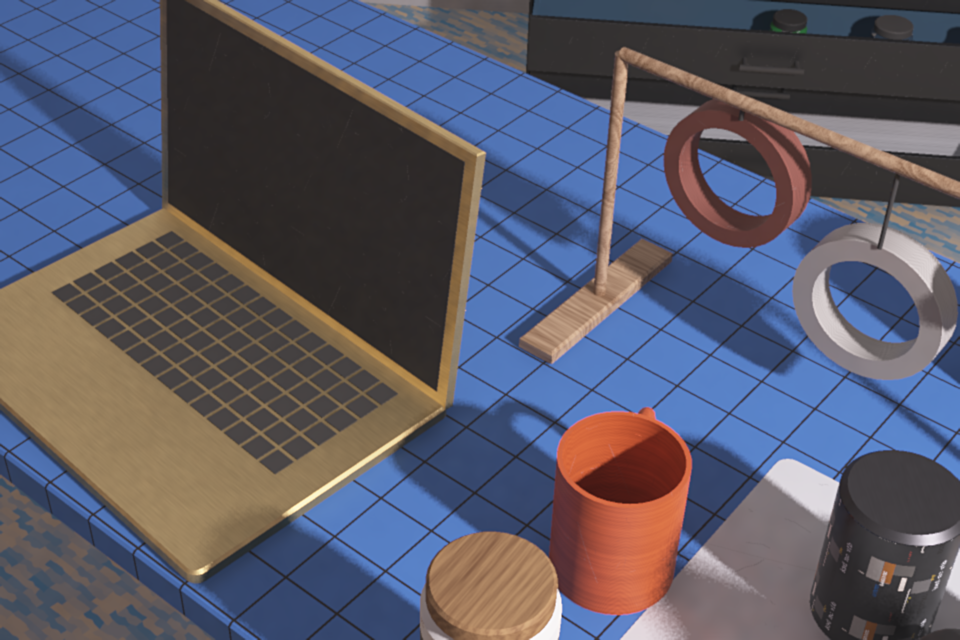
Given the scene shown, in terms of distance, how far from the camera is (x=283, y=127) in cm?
103.8

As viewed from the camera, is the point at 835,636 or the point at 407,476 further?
the point at 407,476

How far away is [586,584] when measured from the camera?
890 millimetres

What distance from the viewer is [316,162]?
1.03 meters

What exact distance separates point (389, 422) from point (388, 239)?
0.13m

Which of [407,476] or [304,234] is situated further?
[304,234]

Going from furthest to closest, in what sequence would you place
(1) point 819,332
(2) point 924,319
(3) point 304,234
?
(3) point 304,234, (1) point 819,332, (2) point 924,319

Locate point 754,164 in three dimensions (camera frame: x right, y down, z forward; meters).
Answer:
(0.503, -0.285, 2.691)

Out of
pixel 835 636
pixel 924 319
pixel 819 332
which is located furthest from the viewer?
pixel 819 332

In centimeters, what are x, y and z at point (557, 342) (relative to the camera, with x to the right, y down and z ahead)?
(5.7, 1.6, 107.6)

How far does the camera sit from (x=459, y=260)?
955 mm

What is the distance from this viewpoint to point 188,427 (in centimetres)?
100.1

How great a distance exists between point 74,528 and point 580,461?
0.34 meters

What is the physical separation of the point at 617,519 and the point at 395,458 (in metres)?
0.21

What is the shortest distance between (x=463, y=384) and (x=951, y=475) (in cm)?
35.6

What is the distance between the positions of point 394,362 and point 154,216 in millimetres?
270

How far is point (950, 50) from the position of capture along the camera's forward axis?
250.3 cm

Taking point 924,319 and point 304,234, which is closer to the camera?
point 924,319

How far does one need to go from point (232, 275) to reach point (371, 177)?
0.19m

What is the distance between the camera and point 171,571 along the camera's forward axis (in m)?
0.92

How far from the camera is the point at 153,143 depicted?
1286 mm

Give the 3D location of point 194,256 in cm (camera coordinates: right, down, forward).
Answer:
(-22.2, -4.9, 114.4)

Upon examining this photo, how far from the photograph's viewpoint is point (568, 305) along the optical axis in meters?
1.11
